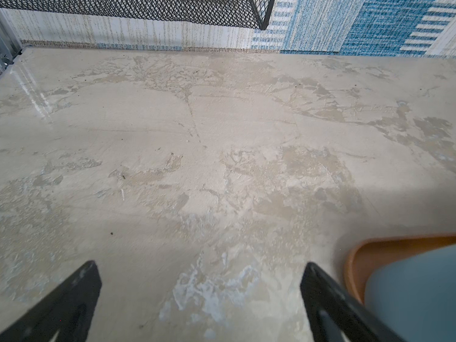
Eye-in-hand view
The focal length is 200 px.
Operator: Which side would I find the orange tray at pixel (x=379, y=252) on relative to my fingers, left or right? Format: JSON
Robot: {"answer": "right"}
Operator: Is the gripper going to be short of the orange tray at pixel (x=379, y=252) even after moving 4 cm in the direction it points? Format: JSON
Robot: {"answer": true}
